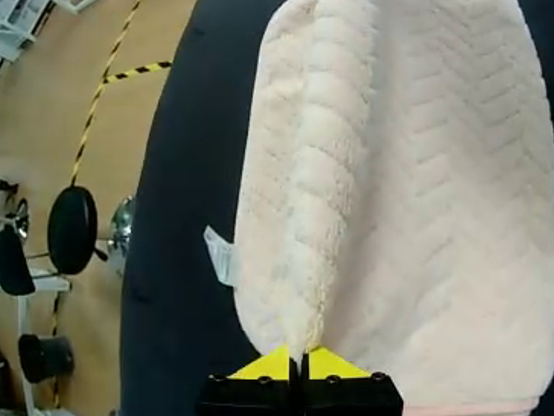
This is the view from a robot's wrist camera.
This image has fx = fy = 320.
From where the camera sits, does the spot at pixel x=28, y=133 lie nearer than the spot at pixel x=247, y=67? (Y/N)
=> N.
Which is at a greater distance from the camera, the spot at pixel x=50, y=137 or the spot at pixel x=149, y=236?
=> The spot at pixel x=50, y=137.
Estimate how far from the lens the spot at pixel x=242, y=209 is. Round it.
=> 21 cm.
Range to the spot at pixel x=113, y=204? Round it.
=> 134 cm.
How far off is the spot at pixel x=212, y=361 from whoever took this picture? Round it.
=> 23 cm.
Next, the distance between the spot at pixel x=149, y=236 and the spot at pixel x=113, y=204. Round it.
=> 125 cm.
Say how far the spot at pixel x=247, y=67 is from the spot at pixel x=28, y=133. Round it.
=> 258 cm.
